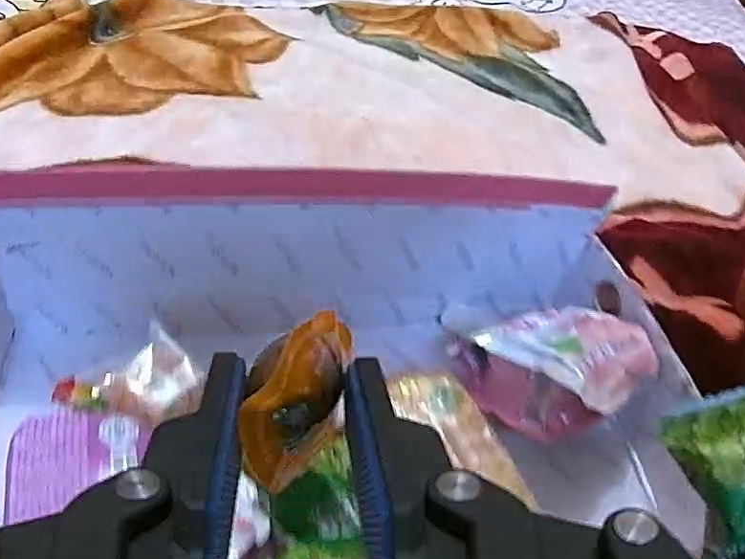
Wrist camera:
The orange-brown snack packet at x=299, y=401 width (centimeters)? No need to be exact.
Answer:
2 cm
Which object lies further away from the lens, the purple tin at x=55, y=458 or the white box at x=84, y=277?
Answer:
the white box
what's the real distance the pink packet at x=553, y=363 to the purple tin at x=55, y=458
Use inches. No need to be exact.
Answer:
7 in
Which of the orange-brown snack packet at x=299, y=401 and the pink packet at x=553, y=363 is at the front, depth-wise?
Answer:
the orange-brown snack packet
